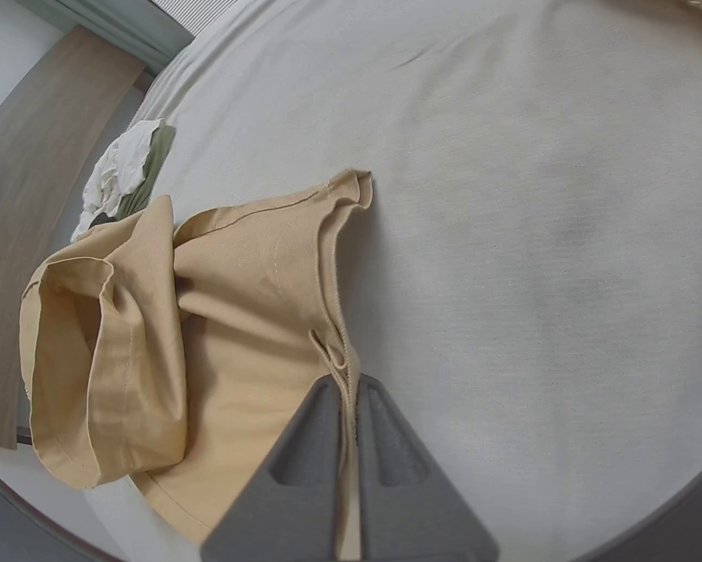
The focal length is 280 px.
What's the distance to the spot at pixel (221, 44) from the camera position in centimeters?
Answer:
38.5 cm.
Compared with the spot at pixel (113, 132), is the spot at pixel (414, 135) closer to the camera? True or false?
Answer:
True.
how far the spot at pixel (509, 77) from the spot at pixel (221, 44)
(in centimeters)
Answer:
55.4 cm.
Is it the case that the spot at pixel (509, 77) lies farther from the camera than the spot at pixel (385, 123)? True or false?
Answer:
False.
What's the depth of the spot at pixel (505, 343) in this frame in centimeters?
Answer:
9.3 cm.
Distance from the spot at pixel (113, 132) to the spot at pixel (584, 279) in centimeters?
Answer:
134.9 cm.
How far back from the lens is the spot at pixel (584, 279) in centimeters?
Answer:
8.1 cm.
